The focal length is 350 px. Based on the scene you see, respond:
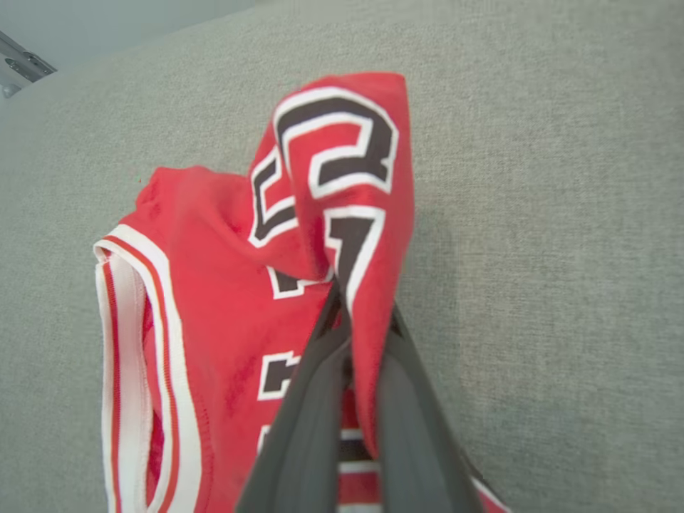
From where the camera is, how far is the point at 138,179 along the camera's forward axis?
0.888 ft

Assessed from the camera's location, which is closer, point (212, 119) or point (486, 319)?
point (486, 319)

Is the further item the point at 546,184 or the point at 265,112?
the point at 265,112

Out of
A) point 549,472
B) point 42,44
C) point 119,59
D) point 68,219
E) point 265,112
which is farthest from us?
point 42,44

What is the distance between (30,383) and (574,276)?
0.360 meters

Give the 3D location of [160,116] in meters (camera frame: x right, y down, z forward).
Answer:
(-0.152, -0.117, 0.291)

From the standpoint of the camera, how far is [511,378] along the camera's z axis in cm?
14.8

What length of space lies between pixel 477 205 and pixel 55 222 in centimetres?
33.5

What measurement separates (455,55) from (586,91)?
2.99 inches

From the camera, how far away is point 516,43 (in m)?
0.198

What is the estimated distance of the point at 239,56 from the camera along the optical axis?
28.6 centimetres

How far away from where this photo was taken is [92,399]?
0.226m

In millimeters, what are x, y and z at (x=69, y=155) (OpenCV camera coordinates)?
(-257, -95, 324)

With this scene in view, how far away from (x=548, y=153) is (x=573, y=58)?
6.1cm

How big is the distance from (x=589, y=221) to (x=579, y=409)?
80mm

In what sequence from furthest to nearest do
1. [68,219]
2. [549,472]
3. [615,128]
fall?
[68,219] > [615,128] > [549,472]

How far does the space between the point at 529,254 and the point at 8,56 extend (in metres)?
1.236

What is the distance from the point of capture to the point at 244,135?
0.803ft

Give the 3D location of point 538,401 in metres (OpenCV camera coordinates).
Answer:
(0.081, 0.060, 0.143)

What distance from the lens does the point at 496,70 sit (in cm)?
19.5

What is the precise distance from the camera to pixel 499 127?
0.597 feet

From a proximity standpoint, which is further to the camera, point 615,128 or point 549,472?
point 615,128

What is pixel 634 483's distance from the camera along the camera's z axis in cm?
12.6
